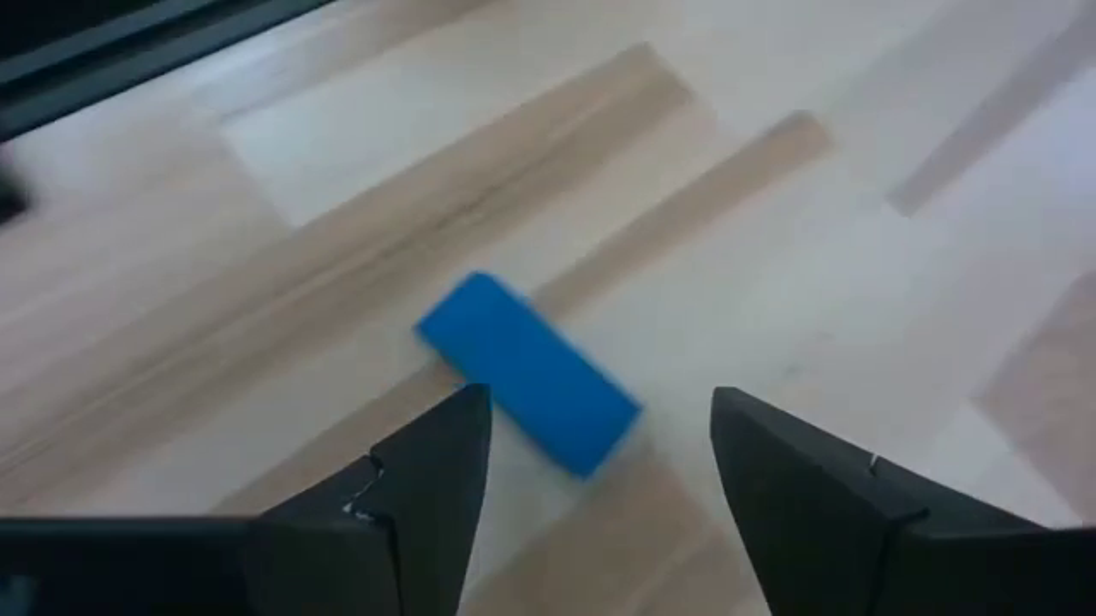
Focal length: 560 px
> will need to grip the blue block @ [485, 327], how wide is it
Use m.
Edge to edge, the blue block @ [485, 327] spans 0.020 m.
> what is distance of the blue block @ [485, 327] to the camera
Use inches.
Along the camera's viewing axis, the blue block @ [485, 327] is 5.0 in out.
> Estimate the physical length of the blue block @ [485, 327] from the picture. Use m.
Lengthwise, the blue block @ [485, 327] comes in at around 0.050 m.
